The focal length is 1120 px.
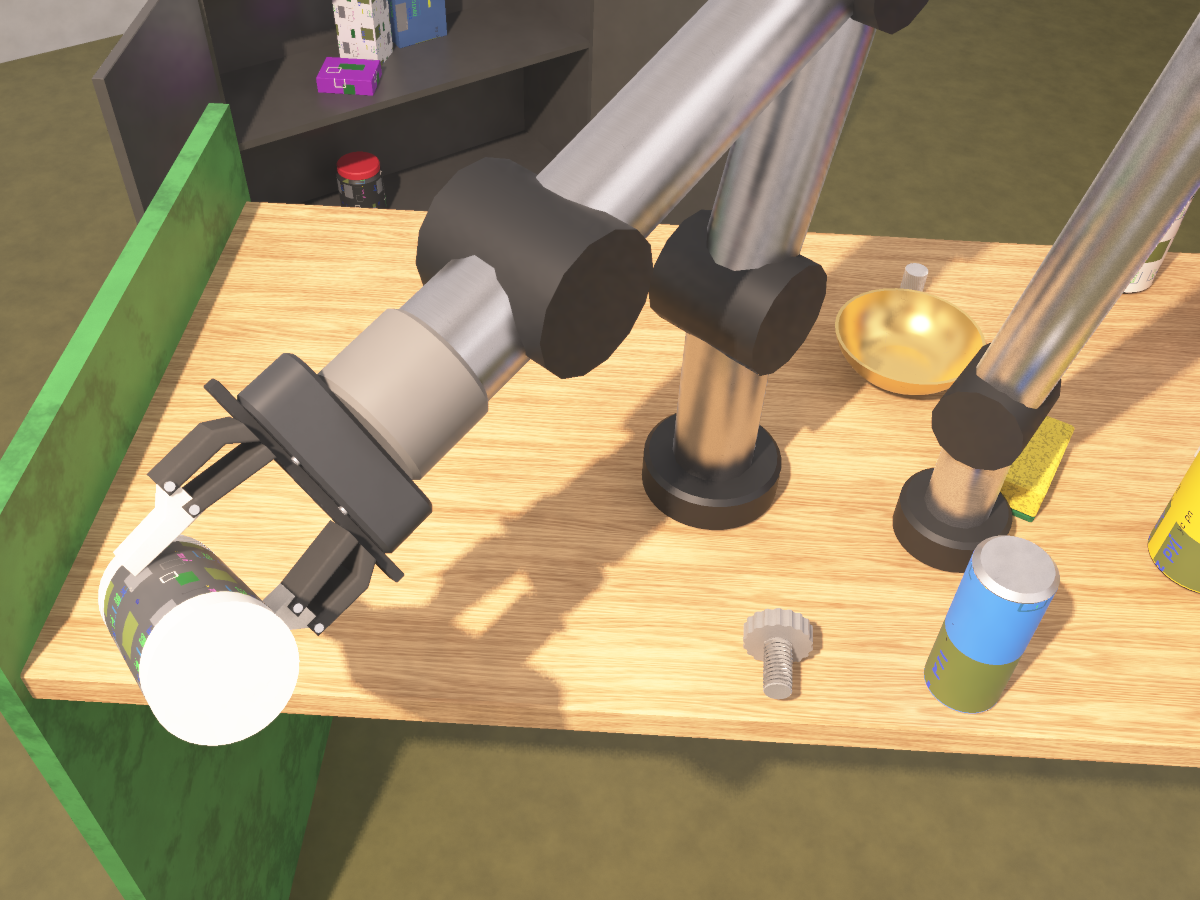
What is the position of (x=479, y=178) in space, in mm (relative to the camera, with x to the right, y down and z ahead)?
(-60, -136, 562)

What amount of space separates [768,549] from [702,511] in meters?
0.060

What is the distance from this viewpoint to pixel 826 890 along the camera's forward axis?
152.1cm

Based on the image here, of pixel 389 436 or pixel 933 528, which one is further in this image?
pixel 933 528

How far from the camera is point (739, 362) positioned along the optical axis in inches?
30.02

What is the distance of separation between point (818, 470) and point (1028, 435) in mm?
206

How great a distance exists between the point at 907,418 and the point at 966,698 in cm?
29.4

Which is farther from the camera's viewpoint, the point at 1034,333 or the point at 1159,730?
the point at 1159,730

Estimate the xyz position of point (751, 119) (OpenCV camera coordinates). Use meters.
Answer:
(0.082, -0.179, 0.609)

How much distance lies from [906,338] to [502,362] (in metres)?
0.595

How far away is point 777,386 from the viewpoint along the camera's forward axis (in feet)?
3.263

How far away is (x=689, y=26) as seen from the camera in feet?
1.964

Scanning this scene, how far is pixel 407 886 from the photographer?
150.7cm

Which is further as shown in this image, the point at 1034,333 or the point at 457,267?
the point at 1034,333

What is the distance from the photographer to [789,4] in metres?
0.596

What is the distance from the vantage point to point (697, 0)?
6.168 feet

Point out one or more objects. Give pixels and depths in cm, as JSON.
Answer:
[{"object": "bottle", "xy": [200, 644], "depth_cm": 43.1}, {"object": "can", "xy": [990, 623], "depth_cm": 69.4}]

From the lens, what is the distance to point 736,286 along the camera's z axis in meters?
0.729
